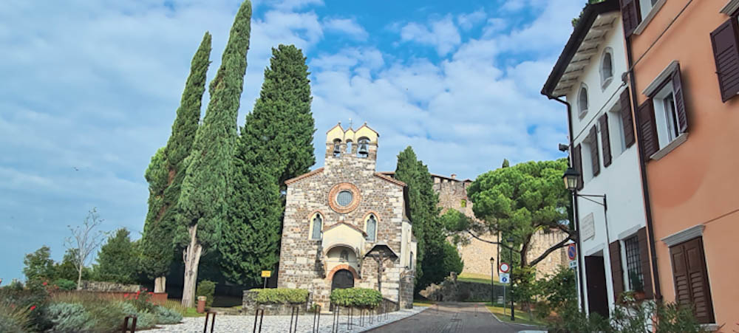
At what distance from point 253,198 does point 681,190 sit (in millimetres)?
24048

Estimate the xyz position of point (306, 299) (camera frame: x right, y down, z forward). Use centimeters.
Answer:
(-313, 660, 2412)

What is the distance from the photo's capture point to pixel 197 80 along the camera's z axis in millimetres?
28797

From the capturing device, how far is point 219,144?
25.4m

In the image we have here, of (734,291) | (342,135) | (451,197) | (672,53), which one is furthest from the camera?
(451,197)

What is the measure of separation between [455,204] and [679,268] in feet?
192

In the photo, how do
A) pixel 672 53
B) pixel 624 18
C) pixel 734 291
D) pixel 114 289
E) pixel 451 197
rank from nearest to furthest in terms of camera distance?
pixel 734 291
pixel 672 53
pixel 624 18
pixel 114 289
pixel 451 197

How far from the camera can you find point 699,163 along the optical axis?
731 cm

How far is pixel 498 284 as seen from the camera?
171ft

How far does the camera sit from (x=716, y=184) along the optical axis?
22.8ft

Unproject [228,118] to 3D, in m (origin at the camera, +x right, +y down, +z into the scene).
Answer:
(-7.59, -2.59, 26.23)

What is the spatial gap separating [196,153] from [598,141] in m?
19.7

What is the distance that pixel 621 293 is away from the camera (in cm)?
954

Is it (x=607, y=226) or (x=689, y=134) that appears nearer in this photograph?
(x=689, y=134)

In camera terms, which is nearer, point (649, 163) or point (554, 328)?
point (649, 163)

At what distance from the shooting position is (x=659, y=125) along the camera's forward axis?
28.2ft

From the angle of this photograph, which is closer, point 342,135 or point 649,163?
point 649,163

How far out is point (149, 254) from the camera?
2456 cm

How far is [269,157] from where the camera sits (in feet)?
97.1

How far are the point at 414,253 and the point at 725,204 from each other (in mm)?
28295

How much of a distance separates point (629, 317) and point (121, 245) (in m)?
25.4

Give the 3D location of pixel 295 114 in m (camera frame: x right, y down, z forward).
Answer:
(-4.81, -3.40, 31.48)

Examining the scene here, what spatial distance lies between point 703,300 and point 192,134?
25.5 meters
